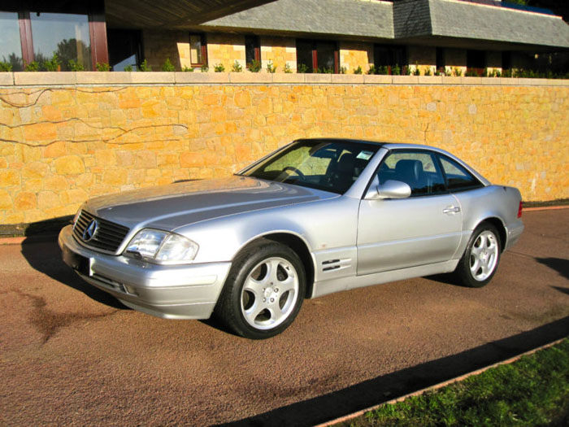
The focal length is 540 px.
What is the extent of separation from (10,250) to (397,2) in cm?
1778

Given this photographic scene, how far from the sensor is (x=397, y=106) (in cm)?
1296

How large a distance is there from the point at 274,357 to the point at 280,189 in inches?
63.4

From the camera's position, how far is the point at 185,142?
1027 cm

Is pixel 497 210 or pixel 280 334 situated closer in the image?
pixel 280 334

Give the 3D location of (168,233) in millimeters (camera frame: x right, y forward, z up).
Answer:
(-833, 3906, -140)

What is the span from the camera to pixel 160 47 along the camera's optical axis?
17125 millimetres

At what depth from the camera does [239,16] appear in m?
17.0

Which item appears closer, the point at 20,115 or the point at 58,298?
the point at 58,298

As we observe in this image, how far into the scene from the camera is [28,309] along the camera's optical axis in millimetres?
4820

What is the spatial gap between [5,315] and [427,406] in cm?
354

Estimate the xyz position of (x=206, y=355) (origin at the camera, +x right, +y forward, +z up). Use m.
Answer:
(-0.58, 3.98, -1.04)

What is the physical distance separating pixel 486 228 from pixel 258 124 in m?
6.09

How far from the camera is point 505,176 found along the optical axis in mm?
15180

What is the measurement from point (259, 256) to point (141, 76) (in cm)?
671

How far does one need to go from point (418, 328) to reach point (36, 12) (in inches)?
434

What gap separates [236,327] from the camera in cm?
407

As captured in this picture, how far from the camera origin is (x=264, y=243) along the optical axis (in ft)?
13.6

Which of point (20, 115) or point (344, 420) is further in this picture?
point (20, 115)

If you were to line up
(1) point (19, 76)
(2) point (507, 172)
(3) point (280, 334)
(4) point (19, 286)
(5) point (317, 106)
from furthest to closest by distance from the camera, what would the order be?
(2) point (507, 172)
(5) point (317, 106)
(1) point (19, 76)
(4) point (19, 286)
(3) point (280, 334)

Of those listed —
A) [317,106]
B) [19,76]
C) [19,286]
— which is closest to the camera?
[19,286]

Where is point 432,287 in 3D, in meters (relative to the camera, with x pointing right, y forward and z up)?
(1.62, 5.96, -0.81)

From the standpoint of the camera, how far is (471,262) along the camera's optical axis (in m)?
5.89
